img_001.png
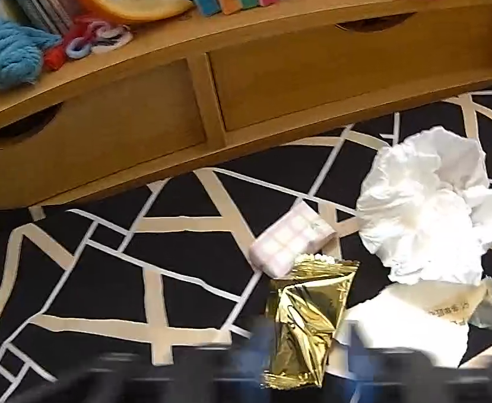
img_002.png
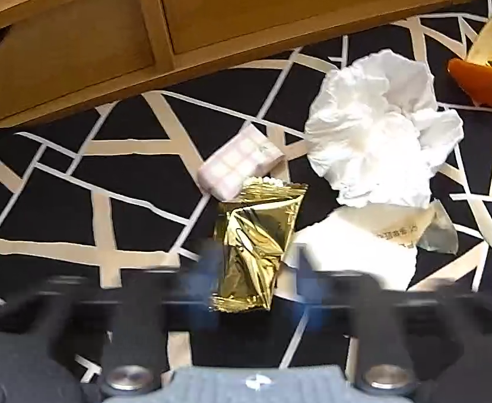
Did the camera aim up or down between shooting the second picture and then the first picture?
Up
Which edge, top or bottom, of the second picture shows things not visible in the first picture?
Bottom
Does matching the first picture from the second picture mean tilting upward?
Yes
